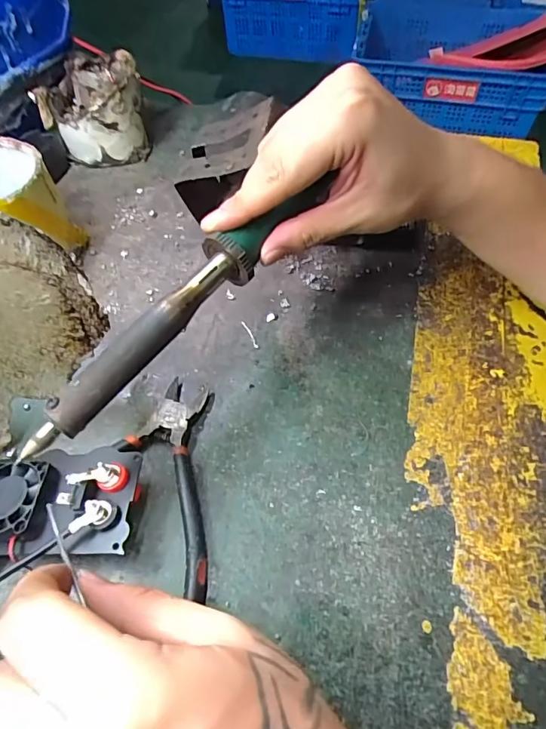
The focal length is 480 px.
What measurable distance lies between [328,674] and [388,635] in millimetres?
34

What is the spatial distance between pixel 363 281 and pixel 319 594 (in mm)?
214

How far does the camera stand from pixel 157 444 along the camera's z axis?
0.936 feet

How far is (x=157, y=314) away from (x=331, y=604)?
0.553 ft

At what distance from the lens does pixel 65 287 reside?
24.2 centimetres

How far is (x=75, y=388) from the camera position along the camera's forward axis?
223 millimetres

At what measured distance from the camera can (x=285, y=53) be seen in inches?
77.42

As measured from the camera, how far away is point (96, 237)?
1.265 feet

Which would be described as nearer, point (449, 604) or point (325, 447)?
point (449, 604)

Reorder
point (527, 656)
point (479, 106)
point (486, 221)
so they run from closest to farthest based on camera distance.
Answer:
point (527, 656)
point (486, 221)
point (479, 106)

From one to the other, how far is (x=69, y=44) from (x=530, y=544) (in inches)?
21.05

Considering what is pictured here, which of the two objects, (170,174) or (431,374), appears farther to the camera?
(170,174)

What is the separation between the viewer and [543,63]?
1.26 metres

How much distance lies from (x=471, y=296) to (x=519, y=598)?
0.640 feet

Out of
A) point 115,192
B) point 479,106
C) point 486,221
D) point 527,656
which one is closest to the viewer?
point 527,656

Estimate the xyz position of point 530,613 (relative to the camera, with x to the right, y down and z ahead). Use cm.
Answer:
(12.5, 12.1, 23.1)

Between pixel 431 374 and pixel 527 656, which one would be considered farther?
pixel 431 374

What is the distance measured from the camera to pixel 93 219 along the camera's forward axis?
397mm

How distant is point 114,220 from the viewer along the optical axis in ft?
1.30

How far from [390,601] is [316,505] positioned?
59 mm

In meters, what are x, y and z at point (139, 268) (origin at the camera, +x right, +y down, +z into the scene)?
(-0.103, -0.074, 0.366)

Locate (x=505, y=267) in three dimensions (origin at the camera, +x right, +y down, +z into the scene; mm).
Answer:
(154, -64, 316)

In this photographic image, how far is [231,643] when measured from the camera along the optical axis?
16.2cm
